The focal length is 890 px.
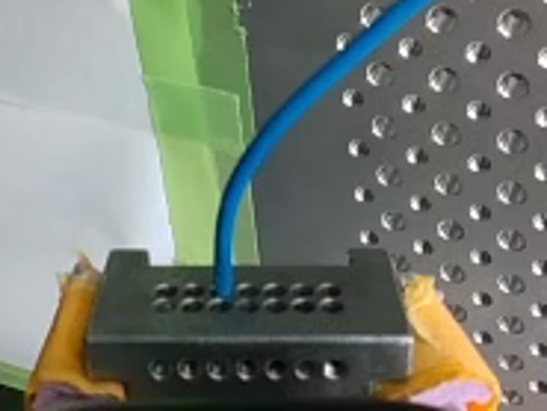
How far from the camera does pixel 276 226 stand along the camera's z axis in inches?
13.45

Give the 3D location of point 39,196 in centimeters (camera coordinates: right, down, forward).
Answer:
(-10.6, -0.4, 40.0)

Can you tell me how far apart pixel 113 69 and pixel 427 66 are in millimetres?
120

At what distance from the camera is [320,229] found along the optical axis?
1.095 ft

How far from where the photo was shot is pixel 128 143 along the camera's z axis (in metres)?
0.348

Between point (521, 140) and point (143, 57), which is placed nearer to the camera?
point (521, 140)

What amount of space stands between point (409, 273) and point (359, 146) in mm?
55

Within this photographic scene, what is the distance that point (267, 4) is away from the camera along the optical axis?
27.8 centimetres

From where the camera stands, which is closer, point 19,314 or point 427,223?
point 427,223

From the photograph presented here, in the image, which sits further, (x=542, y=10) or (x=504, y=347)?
(x=504, y=347)

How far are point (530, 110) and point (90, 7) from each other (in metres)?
0.155

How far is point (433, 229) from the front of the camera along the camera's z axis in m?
0.311

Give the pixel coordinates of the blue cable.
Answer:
(311, 90)

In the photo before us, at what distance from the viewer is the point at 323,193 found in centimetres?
32.1

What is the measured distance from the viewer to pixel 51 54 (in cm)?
33.8

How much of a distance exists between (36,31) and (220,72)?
0.080m

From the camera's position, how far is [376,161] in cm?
30.1

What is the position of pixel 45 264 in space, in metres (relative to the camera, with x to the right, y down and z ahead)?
(-0.111, 0.029, 0.431)
